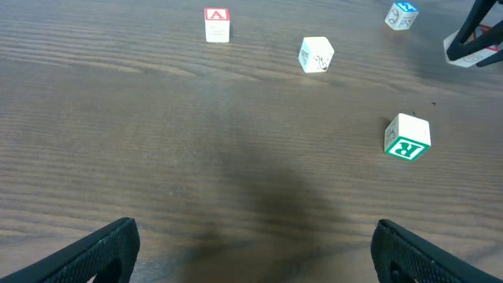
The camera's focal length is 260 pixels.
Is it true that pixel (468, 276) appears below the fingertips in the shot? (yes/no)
Yes.
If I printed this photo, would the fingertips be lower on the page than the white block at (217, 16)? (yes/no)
Yes.
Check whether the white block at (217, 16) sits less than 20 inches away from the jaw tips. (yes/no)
Yes.
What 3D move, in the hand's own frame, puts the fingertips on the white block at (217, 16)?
Left by 1.7 inches, up by 2.9 inches, forward by 10.9 inches.
